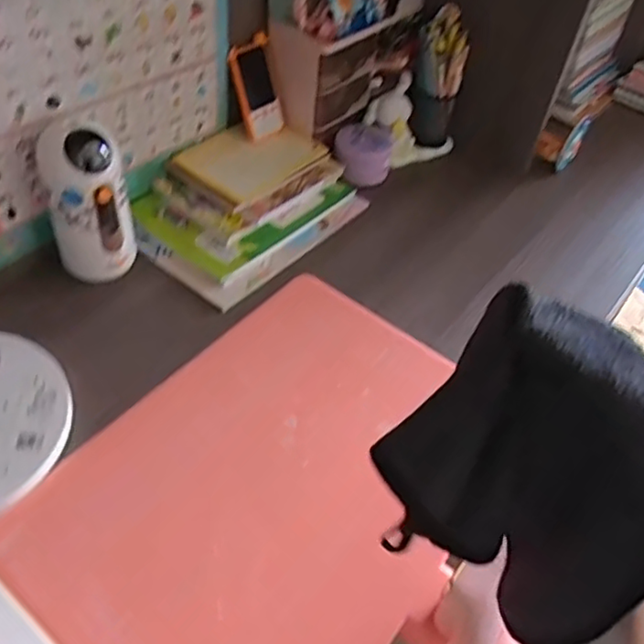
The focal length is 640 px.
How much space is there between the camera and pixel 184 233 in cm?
78.5

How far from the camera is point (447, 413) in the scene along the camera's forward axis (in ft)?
1.119

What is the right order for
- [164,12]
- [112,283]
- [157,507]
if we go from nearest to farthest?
[157,507] → [164,12] → [112,283]

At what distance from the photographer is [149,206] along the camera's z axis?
80.6 centimetres

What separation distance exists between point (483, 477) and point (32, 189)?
568mm

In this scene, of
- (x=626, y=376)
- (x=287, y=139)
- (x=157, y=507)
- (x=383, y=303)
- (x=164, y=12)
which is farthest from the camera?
(x=383, y=303)

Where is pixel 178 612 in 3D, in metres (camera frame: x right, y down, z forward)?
(-0.115, 0.234, 0.512)

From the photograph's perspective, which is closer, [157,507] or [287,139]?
[157,507]

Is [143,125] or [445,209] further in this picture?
[445,209]

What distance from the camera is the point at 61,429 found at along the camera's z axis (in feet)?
1.912

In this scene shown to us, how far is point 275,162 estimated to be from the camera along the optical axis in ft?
2.890

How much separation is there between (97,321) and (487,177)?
0.748 meters

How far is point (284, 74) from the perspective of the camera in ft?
2.730

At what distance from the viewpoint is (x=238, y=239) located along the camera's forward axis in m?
0.774

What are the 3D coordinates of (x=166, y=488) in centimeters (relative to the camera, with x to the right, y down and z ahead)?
(-13.8, 14.8, 56.6)

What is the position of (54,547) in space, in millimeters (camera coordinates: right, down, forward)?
(-219, 184, 519)

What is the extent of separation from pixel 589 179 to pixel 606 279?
237mm

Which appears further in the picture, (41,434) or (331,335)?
(331,335)

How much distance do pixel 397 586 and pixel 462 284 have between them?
110.4cm

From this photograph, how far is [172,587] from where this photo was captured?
52.3 centimetres

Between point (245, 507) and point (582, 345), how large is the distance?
1.186ft

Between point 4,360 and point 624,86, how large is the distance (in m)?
1.045

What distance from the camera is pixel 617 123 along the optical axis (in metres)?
1.119
